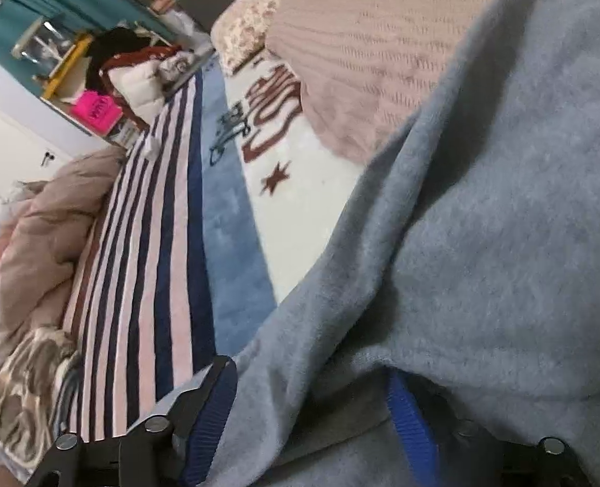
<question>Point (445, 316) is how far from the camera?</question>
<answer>About 8.9 centimeters.</answer>
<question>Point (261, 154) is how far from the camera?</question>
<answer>About 33.4 centimeters.</answer>
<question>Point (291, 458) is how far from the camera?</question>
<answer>About 13.0 centimeters.</answer>
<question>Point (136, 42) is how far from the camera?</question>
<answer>About 147.2 centimeters.</answer>
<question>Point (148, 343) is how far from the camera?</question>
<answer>About 30.6 centimeters.</answer>
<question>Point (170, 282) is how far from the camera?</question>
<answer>About 33.5 centimeters.</answer>
